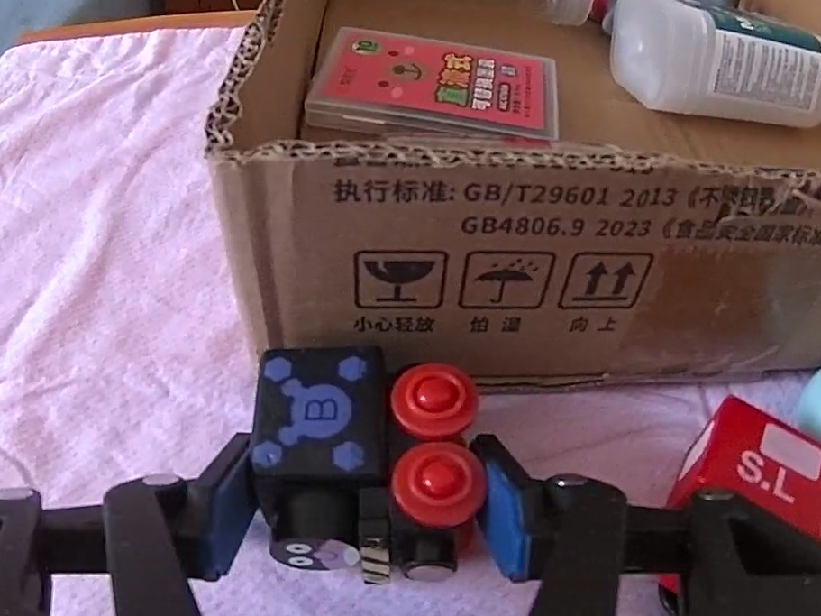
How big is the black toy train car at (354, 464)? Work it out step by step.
Actual span: about 4.4 cm
Opposite edges: (254, 468), (479, 461)
Span in pixels = sqrt((479 - 254)^2 + (468 - 461)^2) = 225 px
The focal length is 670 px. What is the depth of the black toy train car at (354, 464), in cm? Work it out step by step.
Depth = focal length * actual span / span in pixels = 670 * 4.4 / 225 = 13.1 cm
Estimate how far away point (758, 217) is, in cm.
13.3
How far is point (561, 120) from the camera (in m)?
0.240
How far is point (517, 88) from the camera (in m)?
0.233
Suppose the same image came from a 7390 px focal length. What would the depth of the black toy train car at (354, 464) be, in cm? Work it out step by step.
Depth = focal length * actual span / span in pixels = 7390 * 4.4 / 225 = 144.5 cm
